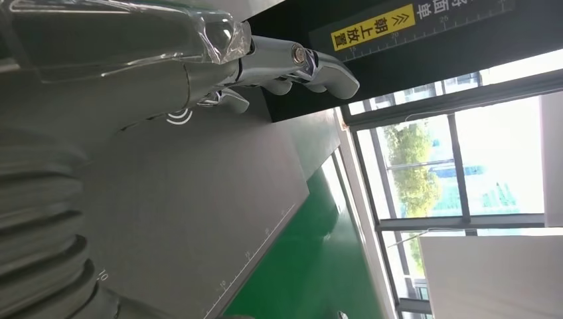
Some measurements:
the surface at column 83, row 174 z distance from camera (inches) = 7
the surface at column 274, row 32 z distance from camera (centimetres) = 36
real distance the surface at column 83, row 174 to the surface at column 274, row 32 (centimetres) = 28
